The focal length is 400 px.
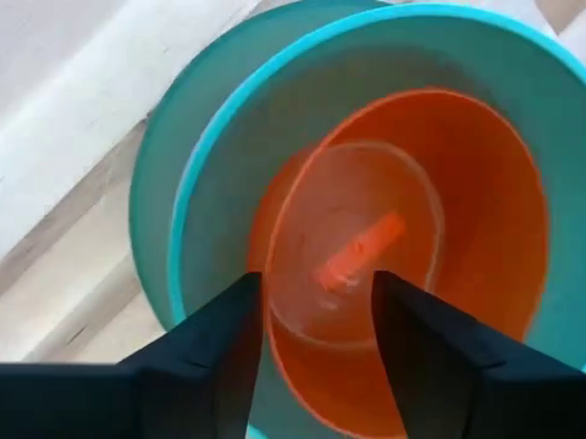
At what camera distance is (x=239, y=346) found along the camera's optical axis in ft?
0.240

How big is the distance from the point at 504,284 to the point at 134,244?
0.173m

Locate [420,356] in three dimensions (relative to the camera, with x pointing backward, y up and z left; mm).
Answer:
(-72, -25, -23)

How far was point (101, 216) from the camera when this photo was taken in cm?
20.3

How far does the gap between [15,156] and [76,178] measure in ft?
0.100

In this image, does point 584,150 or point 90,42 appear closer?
point 584,150

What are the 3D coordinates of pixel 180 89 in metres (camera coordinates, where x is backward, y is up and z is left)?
(-0.195, 0.065, 0.057)

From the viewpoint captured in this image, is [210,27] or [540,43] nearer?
[540,43]

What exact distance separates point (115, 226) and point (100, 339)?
2.56 inches

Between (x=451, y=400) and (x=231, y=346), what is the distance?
0.036 meters

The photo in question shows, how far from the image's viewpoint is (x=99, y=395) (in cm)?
3.4

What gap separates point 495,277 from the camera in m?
0.166

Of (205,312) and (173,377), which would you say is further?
(205,312)

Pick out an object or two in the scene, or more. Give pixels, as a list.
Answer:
- stacked bowls (392, 244)

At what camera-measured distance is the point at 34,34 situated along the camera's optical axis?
0.601ft

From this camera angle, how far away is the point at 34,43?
0.184m

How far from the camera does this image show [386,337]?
0.291 feet

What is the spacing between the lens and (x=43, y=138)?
19.1cm
